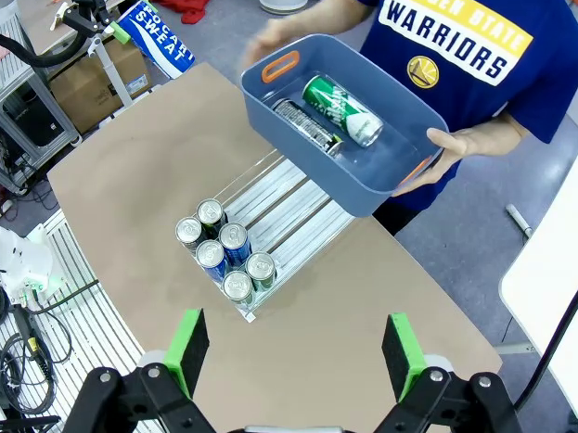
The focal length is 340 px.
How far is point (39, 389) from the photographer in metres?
0.678

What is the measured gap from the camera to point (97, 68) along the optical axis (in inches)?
63.00

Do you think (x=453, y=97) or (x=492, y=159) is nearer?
(x=453, y=97)

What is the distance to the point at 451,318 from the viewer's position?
27.12 inches

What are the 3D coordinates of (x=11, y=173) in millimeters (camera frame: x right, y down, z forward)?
(-1701, -279, 1534)

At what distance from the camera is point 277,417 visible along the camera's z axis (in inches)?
23.70

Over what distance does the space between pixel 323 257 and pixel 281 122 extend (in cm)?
36.2

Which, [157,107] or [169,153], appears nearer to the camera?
[169,153]

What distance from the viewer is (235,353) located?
650 mm

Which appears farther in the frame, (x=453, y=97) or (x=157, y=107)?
(x=157, y=107)

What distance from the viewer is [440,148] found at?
0.475 meters

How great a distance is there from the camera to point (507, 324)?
156.2 cm

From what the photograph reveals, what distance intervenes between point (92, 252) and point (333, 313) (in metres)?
0.587

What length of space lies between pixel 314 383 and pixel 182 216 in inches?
18.74

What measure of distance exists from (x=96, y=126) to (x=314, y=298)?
1916mm

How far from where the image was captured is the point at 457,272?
167.5 centimetres

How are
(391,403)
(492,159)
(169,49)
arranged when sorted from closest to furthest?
(169,49) → (391,403) → (492,159)

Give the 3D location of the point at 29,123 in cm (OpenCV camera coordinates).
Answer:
(-166.3, -61.1, 162.4)

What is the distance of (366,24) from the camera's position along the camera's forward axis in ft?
7.604

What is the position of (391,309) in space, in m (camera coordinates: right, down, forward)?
(0.227, 0.203, 0.694)

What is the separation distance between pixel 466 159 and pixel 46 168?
8.809 feet

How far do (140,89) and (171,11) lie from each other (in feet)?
3.226

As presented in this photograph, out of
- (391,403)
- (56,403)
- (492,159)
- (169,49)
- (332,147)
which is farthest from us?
(492,159)
